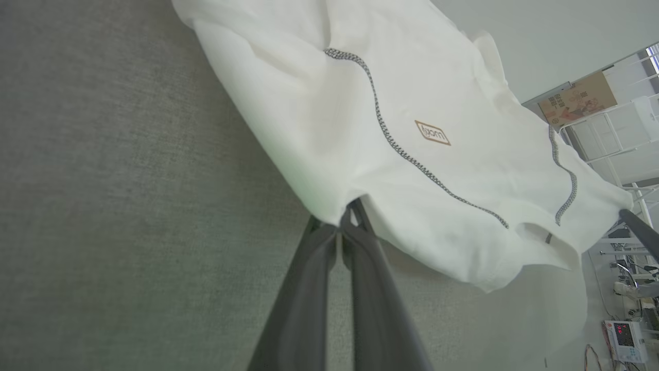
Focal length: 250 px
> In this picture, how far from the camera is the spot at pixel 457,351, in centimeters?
21.5 centimeters.
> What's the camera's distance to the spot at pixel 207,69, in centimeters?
14.1 centimeters.
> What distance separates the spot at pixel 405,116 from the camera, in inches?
9.0 inches.
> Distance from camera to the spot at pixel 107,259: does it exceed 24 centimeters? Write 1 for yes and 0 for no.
0
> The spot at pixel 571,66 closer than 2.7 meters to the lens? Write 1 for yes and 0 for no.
1
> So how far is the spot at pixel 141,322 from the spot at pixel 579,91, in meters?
3.258 meters.
